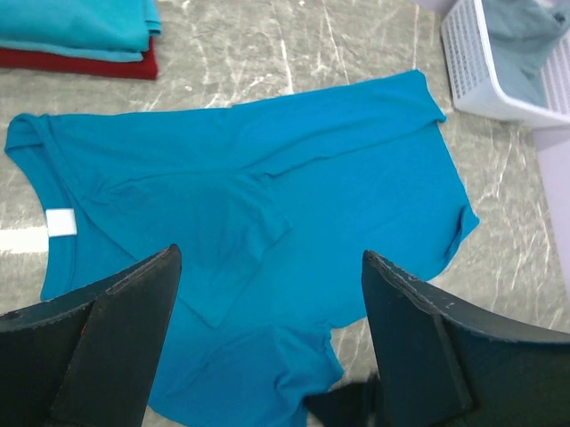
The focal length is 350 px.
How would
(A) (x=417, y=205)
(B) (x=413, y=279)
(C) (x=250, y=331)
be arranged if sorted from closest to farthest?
(B) (x=413, y=279) < (C) (x=250, y=331) < (A) (x=417, y=205)

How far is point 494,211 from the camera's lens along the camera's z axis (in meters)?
0.666

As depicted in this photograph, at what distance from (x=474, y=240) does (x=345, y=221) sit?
0.287 m

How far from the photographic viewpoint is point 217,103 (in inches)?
17.36

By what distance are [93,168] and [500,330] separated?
0.380 metres

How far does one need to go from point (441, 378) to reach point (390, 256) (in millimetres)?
465

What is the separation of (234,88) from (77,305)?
1.375ft

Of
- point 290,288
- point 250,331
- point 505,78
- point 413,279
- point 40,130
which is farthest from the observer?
point 505,78

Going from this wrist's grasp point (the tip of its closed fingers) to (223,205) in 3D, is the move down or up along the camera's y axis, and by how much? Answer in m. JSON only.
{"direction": "up", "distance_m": 0.030}

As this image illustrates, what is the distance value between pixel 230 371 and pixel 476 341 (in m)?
0.368

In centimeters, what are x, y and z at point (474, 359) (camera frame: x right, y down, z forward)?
(3.3, 2.5, 6.1)

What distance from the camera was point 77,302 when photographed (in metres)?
0.086

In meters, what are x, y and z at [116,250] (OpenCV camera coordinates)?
(-0.171, 0.035, 0.354)

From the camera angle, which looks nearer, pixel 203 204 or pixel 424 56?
pixel 203 204

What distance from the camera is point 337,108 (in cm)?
52.3

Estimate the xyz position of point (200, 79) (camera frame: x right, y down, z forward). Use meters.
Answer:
(-0.104, -0.172, 0.437)

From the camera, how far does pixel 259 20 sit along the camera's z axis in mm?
497

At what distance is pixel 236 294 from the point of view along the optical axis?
0.401 m

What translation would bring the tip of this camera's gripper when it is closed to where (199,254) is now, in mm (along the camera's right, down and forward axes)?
(-89, 26, 242)

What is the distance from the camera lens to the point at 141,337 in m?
0.110

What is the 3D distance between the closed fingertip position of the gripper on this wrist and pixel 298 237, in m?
0.307

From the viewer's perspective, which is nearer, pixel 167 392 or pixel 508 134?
pixel 167 392

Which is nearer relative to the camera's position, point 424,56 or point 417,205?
point 417,205

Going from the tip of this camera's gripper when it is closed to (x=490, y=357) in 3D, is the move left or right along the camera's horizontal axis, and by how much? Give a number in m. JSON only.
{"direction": "right", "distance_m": 0.039}

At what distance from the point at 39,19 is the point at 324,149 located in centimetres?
34.4

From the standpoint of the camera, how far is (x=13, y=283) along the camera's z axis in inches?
12.34

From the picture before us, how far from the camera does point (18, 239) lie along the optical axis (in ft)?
1.053
